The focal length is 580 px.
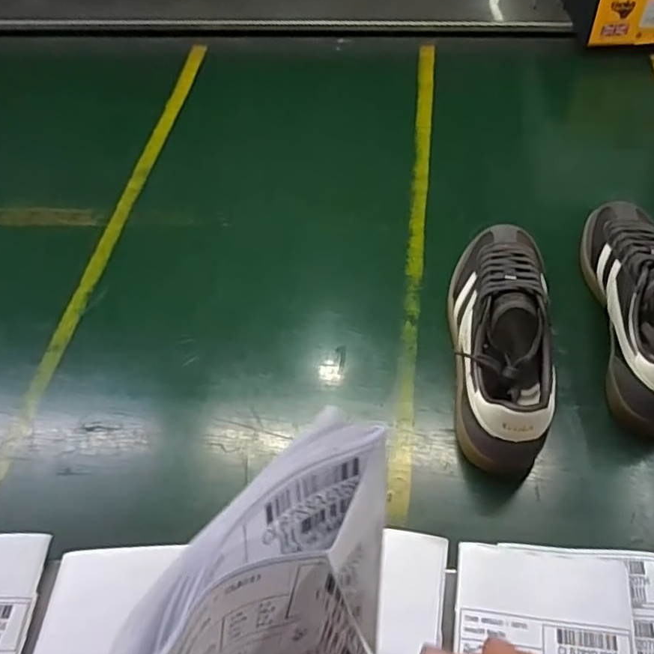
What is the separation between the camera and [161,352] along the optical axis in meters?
0.60

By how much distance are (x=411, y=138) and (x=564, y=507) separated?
24.48 inches

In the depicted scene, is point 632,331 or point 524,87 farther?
point 524,87

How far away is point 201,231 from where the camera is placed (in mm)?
678

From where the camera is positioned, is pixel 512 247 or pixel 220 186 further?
pixel 220 186

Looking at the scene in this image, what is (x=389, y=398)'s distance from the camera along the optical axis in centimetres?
53.8

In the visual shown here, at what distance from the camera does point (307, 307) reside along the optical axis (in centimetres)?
61.0

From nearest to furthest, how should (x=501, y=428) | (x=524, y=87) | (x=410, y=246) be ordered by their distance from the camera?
(x=501, y=428) → (x=410, y=246) → (x=524, y=87)

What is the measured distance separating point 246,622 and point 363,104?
71.9cm

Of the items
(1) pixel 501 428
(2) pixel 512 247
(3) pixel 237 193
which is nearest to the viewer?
(1) pixel 501 428

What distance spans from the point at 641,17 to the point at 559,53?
0.401 ft

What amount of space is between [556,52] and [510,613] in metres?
0.79

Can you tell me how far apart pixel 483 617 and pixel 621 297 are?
29.3 cm

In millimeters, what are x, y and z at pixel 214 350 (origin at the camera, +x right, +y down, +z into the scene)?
(-108, 22, 591)

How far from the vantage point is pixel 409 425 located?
0.52 meters

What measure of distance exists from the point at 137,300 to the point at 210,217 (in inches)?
5.03

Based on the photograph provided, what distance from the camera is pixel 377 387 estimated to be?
548 mm

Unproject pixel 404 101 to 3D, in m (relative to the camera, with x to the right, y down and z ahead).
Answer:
(0.109, -0.313, 0.782)

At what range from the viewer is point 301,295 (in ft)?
2.03

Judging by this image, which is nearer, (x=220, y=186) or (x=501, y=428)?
(x=501, y=428)

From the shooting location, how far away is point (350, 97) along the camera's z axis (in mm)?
790

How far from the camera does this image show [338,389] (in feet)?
1.81

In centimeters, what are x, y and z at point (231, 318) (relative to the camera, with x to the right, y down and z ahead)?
(-9.4, -0.9, 60.7)
